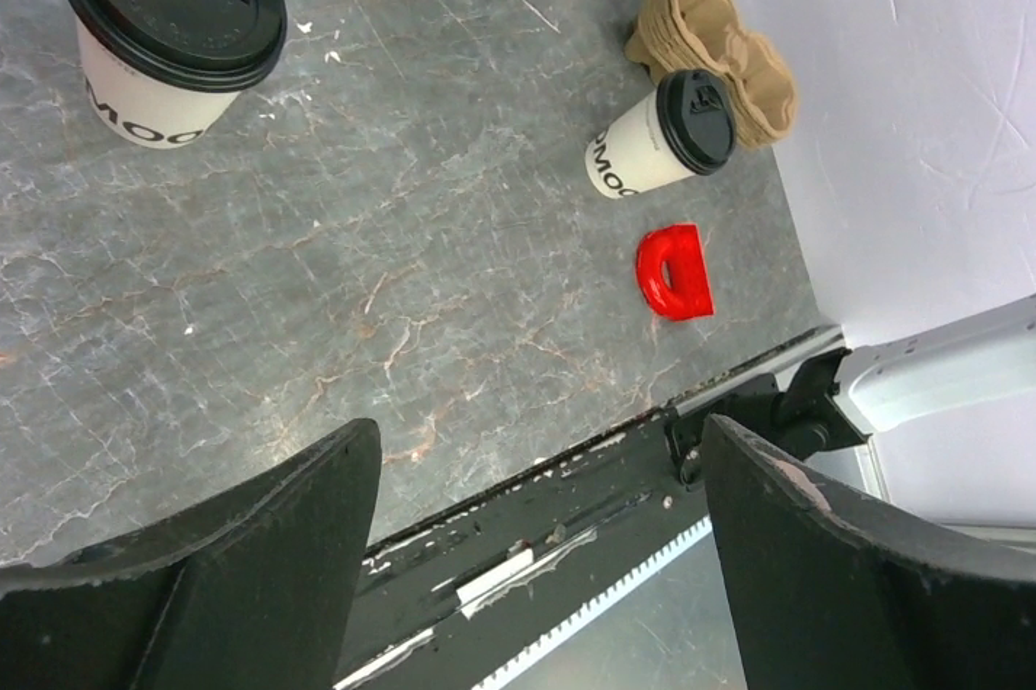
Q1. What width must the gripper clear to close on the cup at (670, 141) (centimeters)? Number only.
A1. 7.2

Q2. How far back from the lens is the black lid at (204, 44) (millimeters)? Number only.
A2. 274

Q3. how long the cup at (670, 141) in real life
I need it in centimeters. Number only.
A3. 12.9

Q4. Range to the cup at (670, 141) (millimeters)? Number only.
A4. 503

